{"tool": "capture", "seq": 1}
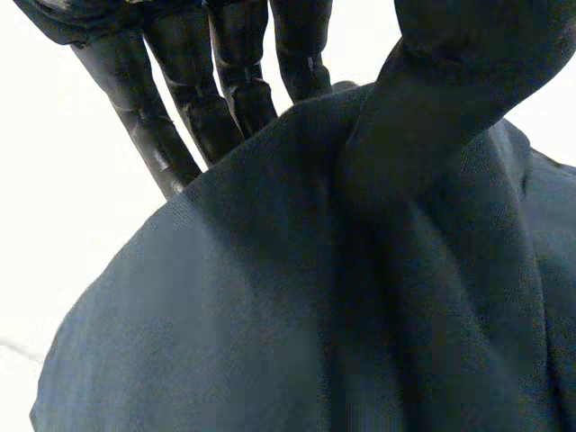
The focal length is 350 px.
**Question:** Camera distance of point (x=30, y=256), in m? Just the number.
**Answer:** 0.509

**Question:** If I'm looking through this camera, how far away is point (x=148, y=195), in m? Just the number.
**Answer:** 0.544

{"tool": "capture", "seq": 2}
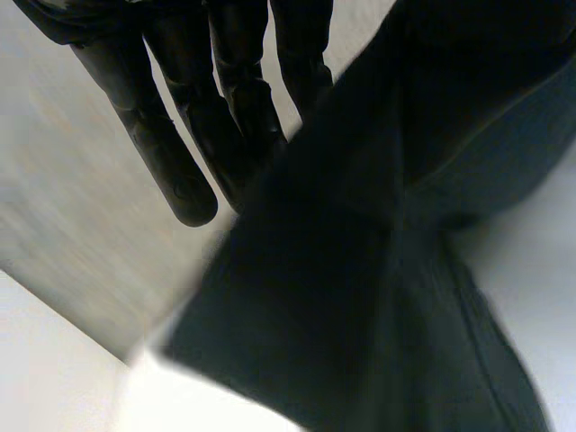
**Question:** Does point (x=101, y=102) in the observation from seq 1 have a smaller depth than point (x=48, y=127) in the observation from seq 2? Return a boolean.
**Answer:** True

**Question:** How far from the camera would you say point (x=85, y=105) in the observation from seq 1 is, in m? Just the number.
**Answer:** 0.498

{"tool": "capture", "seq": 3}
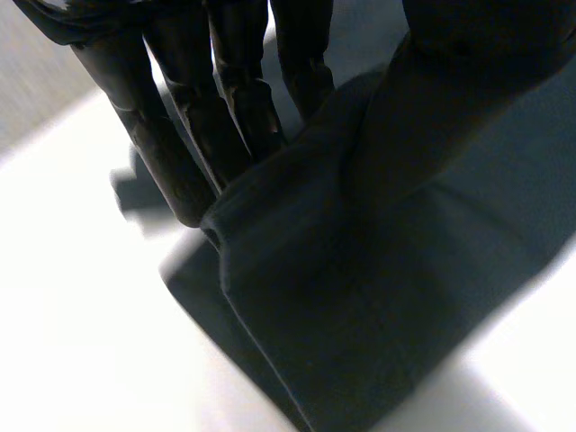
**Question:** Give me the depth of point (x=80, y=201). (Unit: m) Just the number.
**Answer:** 0.383

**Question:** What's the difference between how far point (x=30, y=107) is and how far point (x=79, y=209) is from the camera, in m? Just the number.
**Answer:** 0.193

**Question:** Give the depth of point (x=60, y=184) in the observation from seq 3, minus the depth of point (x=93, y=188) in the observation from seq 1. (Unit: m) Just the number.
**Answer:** -0.090

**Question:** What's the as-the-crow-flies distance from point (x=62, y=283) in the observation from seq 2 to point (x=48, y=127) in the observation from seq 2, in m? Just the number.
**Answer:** 0.302

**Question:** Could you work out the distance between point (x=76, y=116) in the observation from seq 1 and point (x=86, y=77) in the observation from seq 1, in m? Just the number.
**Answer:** 0.056

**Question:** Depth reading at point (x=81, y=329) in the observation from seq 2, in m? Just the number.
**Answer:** 0.734

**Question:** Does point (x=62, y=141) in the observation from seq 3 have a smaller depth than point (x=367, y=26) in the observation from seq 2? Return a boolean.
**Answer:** True

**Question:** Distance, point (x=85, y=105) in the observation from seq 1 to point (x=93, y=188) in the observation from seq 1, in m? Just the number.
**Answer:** 0.118

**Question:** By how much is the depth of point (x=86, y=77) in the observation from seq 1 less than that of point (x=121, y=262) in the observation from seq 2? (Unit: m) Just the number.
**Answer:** 0.236

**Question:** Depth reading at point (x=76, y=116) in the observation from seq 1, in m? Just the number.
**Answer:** 0.496

